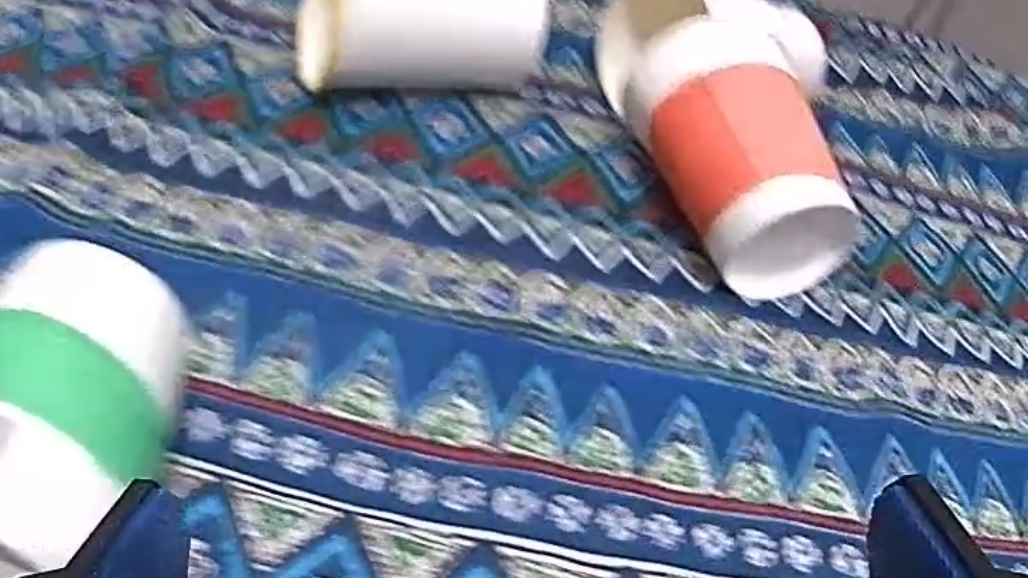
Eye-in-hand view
Q1. If this photo were printed on thin paper and viewed from the printed side, on which side would the orange-banded cup @ <719, 113> be: left or right?
A1. Right

Q2. Using column numbers that increase to the right, is the column of the orange-banded cup @ <719, 113> the bigger number compared with the plain white cup @ <396, 10>?
A2. Yes

